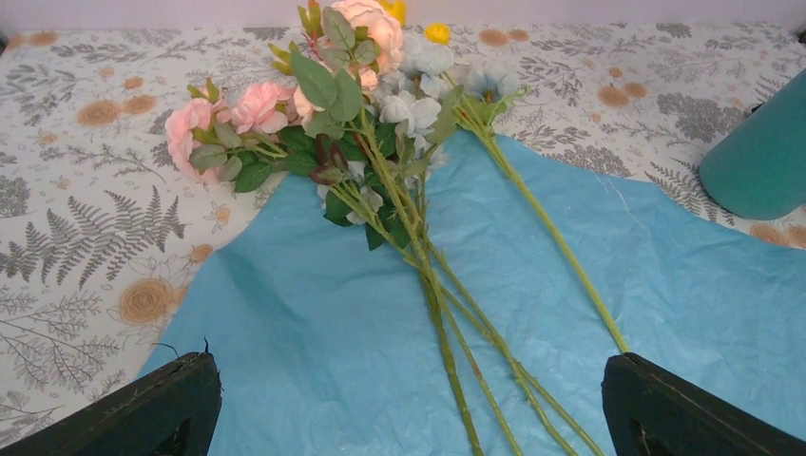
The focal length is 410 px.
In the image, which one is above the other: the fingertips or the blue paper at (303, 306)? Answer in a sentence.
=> In the image, the blue paper at (303, 306) is above the fingertips.
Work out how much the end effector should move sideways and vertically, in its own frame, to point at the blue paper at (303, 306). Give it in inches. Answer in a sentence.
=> The in-plane displacement from the gripper axis to the blue paper at (303, 306) amounts to 3.5 in left and 5.3 in down.
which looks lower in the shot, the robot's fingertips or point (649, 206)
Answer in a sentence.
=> In the shot, the robot's fingertips appear lower than point (649, 206).
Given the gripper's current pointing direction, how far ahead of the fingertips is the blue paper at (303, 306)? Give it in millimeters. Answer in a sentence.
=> Measured along the approach axis, the fingertips are short of the blue paper at (303, 306) by 211 mm.
